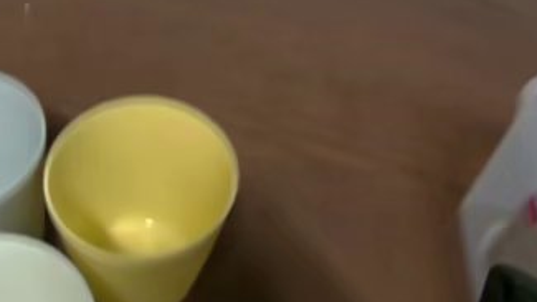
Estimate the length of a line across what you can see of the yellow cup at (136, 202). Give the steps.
Real span ~ 7.7 cm
Edges: (48, 158), (213, 241)
Span in pixels = sqrt((213 - 48)**2 + (241 - 158)**2) = 185 px
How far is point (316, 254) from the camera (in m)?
0.300
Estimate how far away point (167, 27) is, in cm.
41.6
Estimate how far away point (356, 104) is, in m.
0.383
